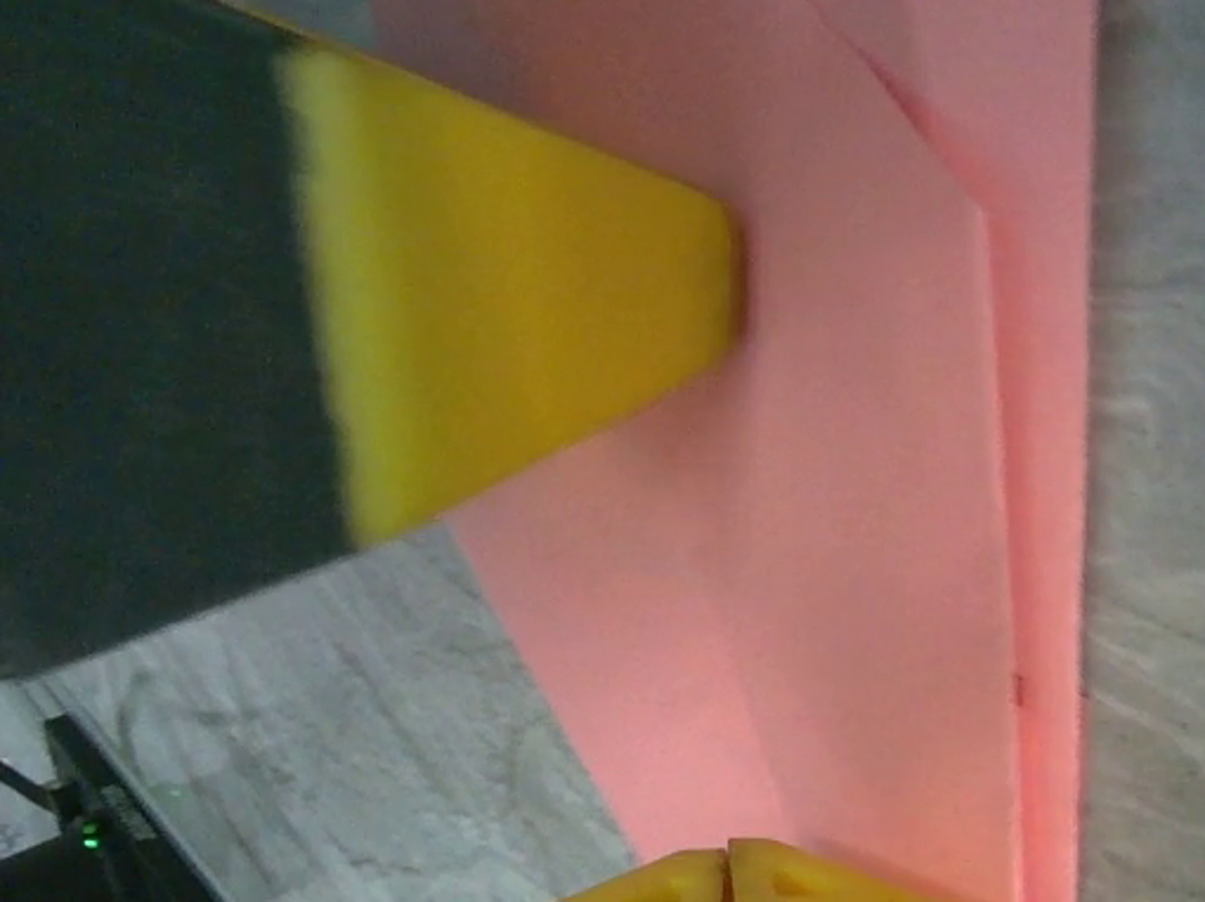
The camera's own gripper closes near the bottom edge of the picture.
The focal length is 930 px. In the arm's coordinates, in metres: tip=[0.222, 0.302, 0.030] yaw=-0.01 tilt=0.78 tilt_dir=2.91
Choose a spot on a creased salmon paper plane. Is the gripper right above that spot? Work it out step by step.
Creased salmon paper plane: at (787, 598)
Spot straight below the gripper: (817, 827)
Error right in the image ≈ -0.004 m
Error up in the image ≈ 0.027 m
Image right, in the arm's axes = (cos(yaw), sin(yaw)) = (cos(-0.01), sin(-0.01)) = (1.000, -0.010)
Image up, in the arm's axes = (-sin(yaw), cos(yaw)) = (0.010, 1.000)
Move = error right * image right + error up * image up = -0.004 * (1.000, -0.010) + 0.027 * (0.010, 1.000) = (-0.004, 0.027) m
Goal = tip + move = (0.222, 0.302) + (-0.004, 0.027) = (0.218, 0.329) m
Distance to move = sqrt((-0.004)^2 + 0.027^2) = 0.027 m
Lined up (within 0.02 m)? 0.027 >= 0.02, so no
